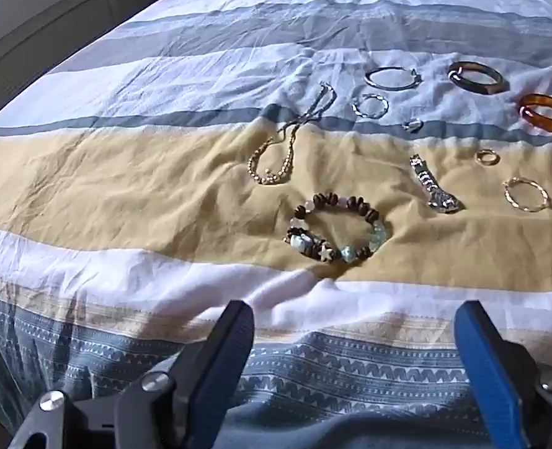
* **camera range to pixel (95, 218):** 34.8 cm
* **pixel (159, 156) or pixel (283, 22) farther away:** pixel (283, 22)
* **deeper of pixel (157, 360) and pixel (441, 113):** pixel (441, 113)
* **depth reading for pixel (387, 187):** 29.7 cm
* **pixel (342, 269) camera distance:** 27.1 cm
